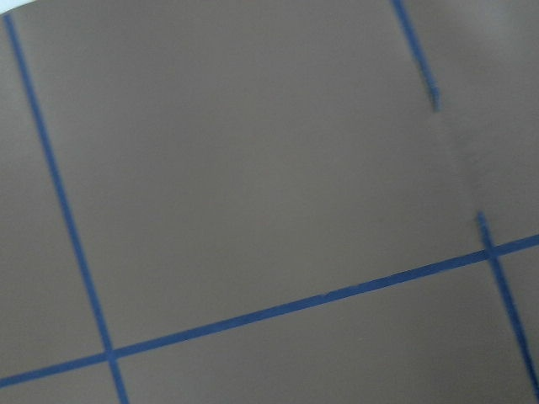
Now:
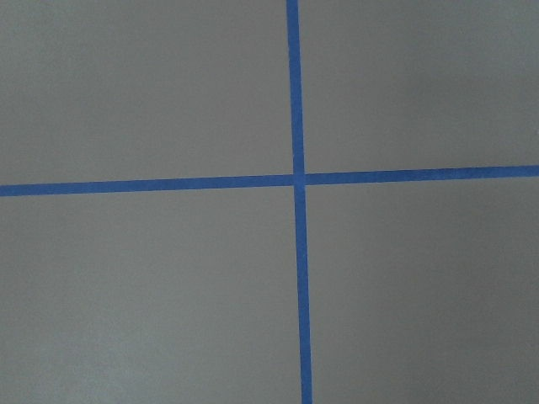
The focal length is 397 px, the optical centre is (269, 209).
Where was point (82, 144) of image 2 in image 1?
out of view
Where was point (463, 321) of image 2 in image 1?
out of view
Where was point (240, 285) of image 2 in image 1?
out of view
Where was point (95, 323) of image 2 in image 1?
out of view
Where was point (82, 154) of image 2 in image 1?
out of view
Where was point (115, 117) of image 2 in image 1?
out of view
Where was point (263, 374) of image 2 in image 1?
out of view
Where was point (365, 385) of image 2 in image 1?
out of view
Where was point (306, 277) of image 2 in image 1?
out of view
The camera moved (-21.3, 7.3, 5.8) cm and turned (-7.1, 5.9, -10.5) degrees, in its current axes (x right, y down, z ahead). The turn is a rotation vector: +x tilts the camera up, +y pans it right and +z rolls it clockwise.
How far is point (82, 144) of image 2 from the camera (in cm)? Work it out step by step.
In image 1: out of view, so can't triangulate
Depth by eye: about 34.6 cm
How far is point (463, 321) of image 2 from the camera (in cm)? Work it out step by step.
In image 1: out of view, so can't triangulate
Depth by eye: about 35.9 cm
